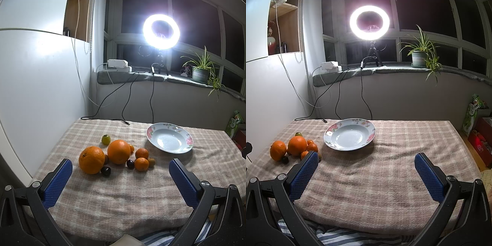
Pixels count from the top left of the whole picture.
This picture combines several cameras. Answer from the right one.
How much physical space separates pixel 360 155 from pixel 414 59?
0.679 metres

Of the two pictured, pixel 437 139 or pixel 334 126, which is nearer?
pixel 437 139

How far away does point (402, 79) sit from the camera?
0.655 m

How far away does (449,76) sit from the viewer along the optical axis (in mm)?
585

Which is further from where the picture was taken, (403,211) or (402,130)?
(402,130)

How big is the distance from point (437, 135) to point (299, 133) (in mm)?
553

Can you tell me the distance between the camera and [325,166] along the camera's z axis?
1.023ft

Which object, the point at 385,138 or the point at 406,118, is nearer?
the point at 385,138

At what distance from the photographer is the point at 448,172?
255 mm

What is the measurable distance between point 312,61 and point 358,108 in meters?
0.519

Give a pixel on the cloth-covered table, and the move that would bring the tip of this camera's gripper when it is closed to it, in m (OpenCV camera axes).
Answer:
(384,180), offset (0.041, 0.112, 0.138)

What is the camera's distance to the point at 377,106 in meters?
0.768

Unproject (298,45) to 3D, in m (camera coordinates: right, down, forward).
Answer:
(-0.496, -0.539, 0.570)

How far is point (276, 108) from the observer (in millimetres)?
467

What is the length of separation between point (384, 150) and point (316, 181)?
22.3 cm

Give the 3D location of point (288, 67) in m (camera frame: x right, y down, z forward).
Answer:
(-0.476, -0.325, 0.508)

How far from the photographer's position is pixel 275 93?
0.449 meters

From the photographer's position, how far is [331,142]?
378 mm
